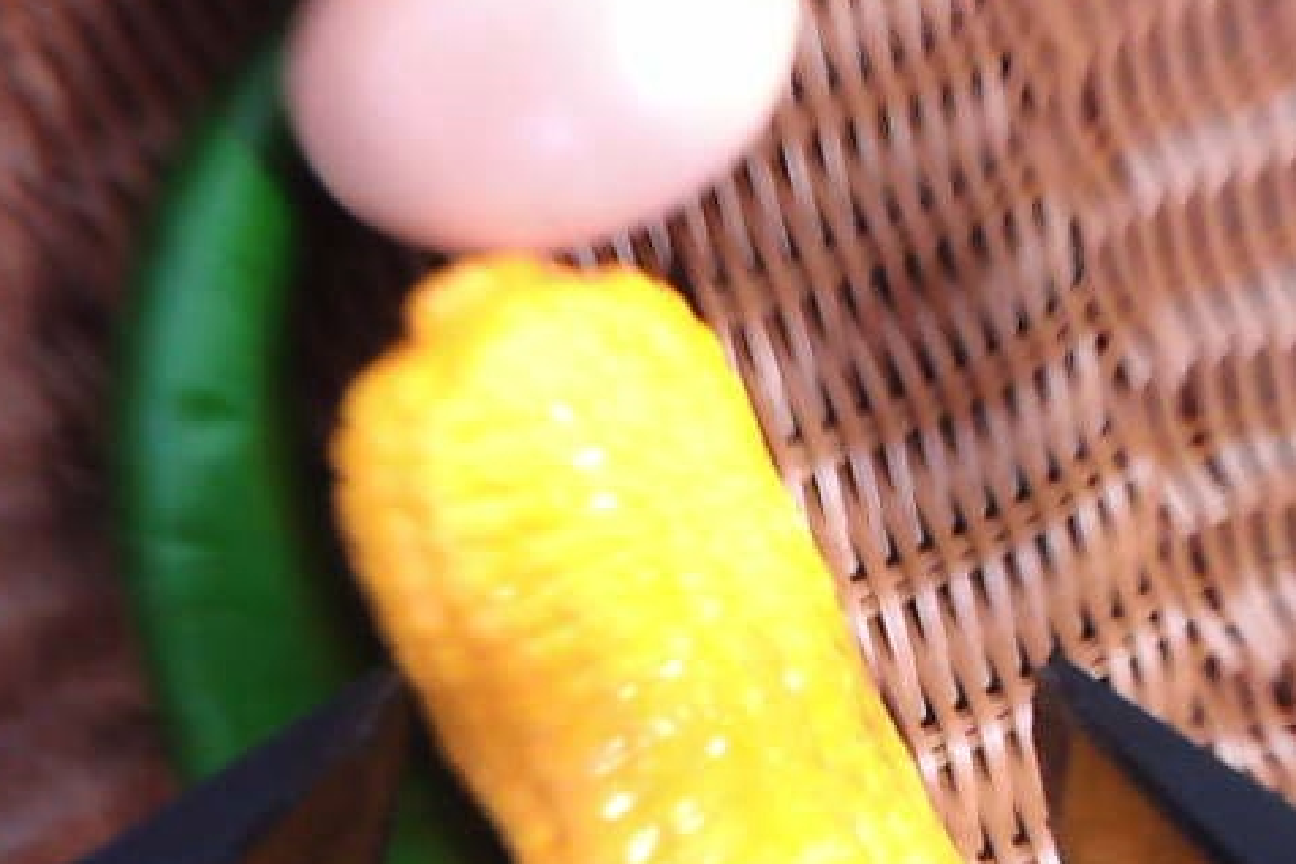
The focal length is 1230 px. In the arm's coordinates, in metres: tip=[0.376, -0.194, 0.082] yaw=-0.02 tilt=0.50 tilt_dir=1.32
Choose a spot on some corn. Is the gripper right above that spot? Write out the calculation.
Corn: pixel (604, 596)
Where the gripper would land: (727, 691)
Error right in the image ~ -0.012 m
Error up in the image ~ 0.010 m
Image right, in the arm's axes = (cos(yaw), sin(yaw)) = (cos(-0.02), sin(-0.02)) = (1.000, -0.020)
Image up, in the arm's axes = (-sin(yaw), cos(yaw)) = (0.020, 1.000)
Move = error right * image right + error up * image up = -0.012 * (1.000, -0.020) + 0.010 * (0.020, 1.000) = (-0.012, 0.010) m
Target = tip + move = (0.376, -0.194) + (-0.012, 0.010) = (0.364, -0.184) m
Length of the move = sqrt((-0.012)**2 + 0.010**2) = 0.016 m
Lined up (within 0.02 m)? 0.016 < 0.02, so yes
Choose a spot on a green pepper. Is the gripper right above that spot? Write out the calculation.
Green pepper: pixel (248, 623)
Where the gripper would land: (727, 691)
Error right in the image ~ -0.052 m
Error up in the image ~ 0.006 m
Image right, in the arm's axes = (cos(yaw), sin(yaw)) = (cos(-0.02), sin(-0.02)) = (1.000, -0.020)
Image up, in the arm's axes = (-sin(yaw), cos(yaw)) = (0.020, 1.000)
Move = error right * image right + error up * image up = -0.052 * (1.000, -0.020) + 0.006 * (0.020, 1.000) = (-0.052, 0.007) m
Target = tip + move = (0.376, -0.194) + (-0.052, 0.007) = (0.324, -0.187) m
Length of the move = sqrt((-0.052)**2 + 0.007**2) = 0.052 m
Lined up (within 0.02 m)? 0.052 >= 0.02, so no
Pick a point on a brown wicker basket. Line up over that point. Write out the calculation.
Brown wicker basket: pixel (1134, 264)
Where the gripper would land: (727, 691)
Error right in the image ~ 0.067 m
Error up in the image ~ 0.056 m
Image right, in the arm's axes = (cos(yaw), sin(yaw)) = (cos(-0.02), sin(-0.02)) = (1.000, -0.020)
Image up, in the arm's axes = (-sin(yaw), cos(yaw)) = (0.020, 1.000)
Move = error right * image right + error up * image up = 0.067 * (1.000, -0.020) + 0.056 * (0.020, 1.000) = (0.068, 0.055) m
Target = tip + move = (0.376, -0.194) + (0.068, 0.055) = (0.444, -0.139) m
Length of the move = sqrt(0.068**2 + 0.055**2) = 0.087 m
Lined up to begin with (within 0.02 m)? 0.087 >= 0.02, so no
